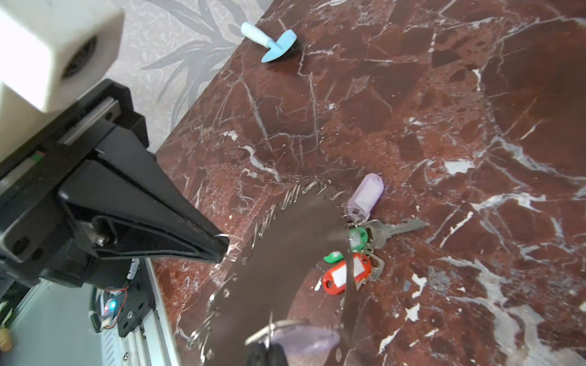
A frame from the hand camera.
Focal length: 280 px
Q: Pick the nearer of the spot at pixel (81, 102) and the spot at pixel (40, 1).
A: The spot at pixel (40, 1)
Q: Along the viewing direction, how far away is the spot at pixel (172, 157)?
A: Approximately 57.5 cm
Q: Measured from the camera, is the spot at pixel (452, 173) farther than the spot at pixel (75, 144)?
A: Yes
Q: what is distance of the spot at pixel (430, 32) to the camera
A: Approximately 35.8 cm
